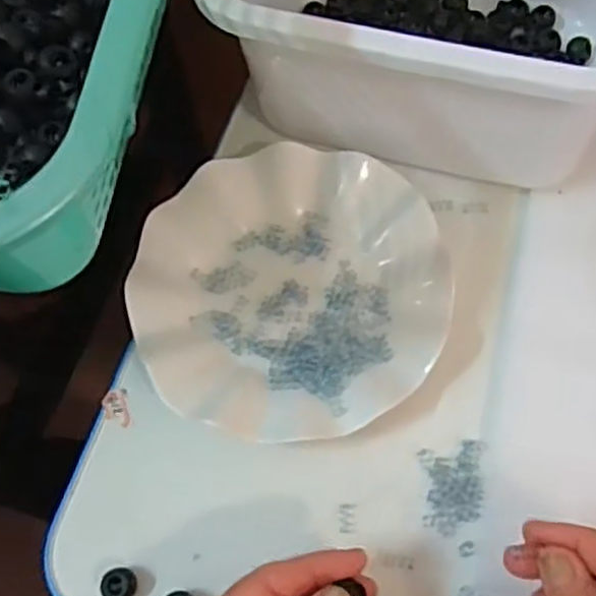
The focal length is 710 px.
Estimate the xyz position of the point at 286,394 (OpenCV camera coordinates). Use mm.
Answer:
(-6, 54, 396)

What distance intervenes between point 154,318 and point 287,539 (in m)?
0.146

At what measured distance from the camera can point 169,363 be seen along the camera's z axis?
1.321 feet

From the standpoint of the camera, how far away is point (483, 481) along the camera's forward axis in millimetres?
380

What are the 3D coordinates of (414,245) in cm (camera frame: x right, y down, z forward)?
(7.1, -3.1, 43.0)

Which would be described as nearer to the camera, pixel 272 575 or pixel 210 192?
pixel 272 575

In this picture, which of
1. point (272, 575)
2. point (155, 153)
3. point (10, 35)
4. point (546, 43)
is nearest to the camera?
point (272, 575)

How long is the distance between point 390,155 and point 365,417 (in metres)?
0.172

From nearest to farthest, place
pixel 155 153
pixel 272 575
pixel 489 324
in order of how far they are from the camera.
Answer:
pixel 272 575 → pixel 489 324 → pixel 155 153

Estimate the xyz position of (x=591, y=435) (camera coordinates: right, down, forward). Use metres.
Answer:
(0.164, 0.077, 0.383)

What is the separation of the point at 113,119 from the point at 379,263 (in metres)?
0.217

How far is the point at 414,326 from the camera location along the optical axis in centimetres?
40.9

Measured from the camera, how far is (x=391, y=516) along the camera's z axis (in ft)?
1.233

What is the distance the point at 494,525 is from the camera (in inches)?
14.47

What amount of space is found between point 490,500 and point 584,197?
0.201m

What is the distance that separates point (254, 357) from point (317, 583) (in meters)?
0.140

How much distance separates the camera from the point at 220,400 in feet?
1.289

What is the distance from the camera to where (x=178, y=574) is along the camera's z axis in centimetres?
37.0

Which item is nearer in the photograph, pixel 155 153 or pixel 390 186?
pixel 390 186

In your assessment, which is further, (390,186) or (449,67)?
(390,186)

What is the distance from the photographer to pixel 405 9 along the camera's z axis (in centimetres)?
50.3

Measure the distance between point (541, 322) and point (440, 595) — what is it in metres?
0.168

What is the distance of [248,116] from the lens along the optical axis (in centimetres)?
48.9
